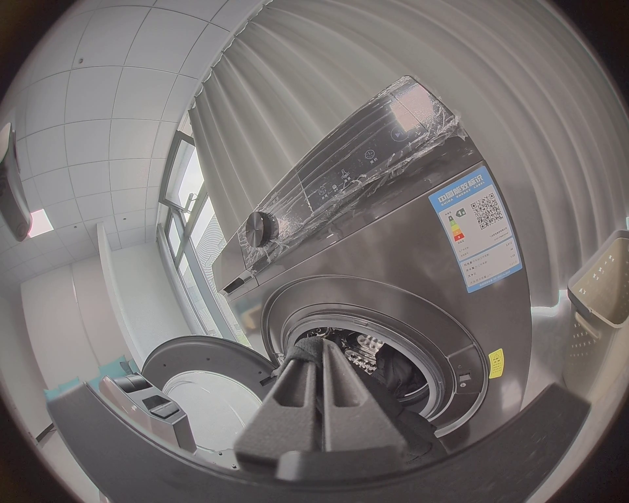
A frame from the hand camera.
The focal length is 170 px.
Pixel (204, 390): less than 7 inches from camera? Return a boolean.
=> false
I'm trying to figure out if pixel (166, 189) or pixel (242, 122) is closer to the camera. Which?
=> pixel (242, 122)
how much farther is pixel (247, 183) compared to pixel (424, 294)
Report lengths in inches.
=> 32.4
